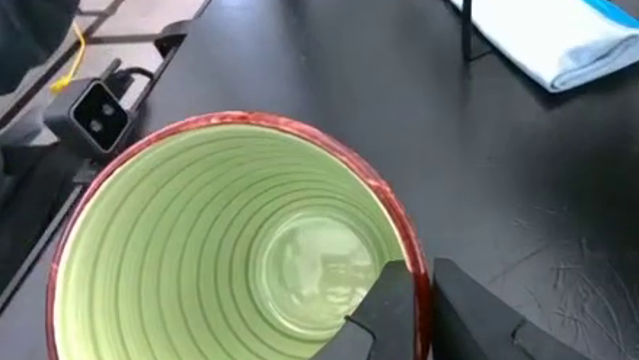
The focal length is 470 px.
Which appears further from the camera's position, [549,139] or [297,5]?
[297,5]

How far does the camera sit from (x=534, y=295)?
0.765ft

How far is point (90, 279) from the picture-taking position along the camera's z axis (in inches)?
4.97

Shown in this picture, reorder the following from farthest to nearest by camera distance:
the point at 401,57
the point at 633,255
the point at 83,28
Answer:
the point at 83,28
the point at 401,57
the point at 633,255

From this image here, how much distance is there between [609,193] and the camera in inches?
10.24

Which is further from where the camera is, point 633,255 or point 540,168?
point 540,168

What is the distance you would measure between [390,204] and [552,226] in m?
0.197

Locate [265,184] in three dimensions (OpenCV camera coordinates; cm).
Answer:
(-1.6, 0.1, 14.6)

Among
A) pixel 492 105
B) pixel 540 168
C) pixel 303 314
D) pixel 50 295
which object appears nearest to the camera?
pixel 50 295

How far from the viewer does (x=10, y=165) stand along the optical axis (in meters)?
0.827

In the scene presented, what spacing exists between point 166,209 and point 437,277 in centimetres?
8.2

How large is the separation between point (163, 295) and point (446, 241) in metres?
0.176

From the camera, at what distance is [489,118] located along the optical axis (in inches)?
12.75

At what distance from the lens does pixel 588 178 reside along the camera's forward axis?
27.1cm

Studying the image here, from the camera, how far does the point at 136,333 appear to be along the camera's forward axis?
131mm

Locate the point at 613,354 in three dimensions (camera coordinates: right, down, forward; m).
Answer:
(0.138, 0.082, 0.203)

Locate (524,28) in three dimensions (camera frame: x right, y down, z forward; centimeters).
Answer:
(16.0, -11.8, 35.6)

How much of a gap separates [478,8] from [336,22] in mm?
134

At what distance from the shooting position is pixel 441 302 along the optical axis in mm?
82

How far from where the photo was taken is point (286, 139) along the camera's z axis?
11.7 centimetres

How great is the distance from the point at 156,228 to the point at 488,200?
0.676 feet

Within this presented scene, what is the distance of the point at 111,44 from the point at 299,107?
2.432 m

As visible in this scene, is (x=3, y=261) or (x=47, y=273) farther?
(x=3, y=261)
